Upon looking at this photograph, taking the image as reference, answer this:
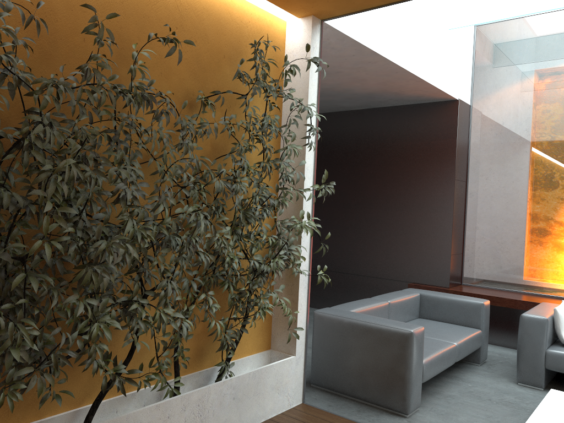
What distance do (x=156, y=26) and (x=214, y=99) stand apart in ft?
1.95

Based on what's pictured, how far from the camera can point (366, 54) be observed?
4.57m

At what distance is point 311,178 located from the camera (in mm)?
3787

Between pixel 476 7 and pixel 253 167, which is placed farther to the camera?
pixel 476 7

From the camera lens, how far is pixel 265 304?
10.8 feet

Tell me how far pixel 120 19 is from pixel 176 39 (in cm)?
42

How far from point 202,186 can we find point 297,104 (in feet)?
4.67

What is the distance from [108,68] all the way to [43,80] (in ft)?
1.02

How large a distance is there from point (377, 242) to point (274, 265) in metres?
3.91

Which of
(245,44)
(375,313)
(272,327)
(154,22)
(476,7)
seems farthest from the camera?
(476,7)

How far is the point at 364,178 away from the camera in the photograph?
7.00m

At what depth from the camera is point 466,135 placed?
6460mm

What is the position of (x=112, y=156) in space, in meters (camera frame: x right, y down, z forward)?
(-0.95, -0.31, 2.72)

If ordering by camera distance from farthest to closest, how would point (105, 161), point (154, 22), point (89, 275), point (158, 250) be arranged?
point (154, 22), point (158, 250), point (105, 161), point (89, 275)

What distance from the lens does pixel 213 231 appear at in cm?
266

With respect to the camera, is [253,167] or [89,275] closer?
[89,275]

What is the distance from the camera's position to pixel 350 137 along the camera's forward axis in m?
7.16

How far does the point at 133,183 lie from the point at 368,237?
4.85m

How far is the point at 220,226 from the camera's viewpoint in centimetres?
268

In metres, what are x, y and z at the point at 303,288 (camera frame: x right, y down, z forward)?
(0.17, 0.59, 3.77)

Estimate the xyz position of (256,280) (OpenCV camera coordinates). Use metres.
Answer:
(-0.17, 0.46, 3.28)

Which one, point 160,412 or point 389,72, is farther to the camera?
point 389,72

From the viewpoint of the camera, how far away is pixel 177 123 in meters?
2.67
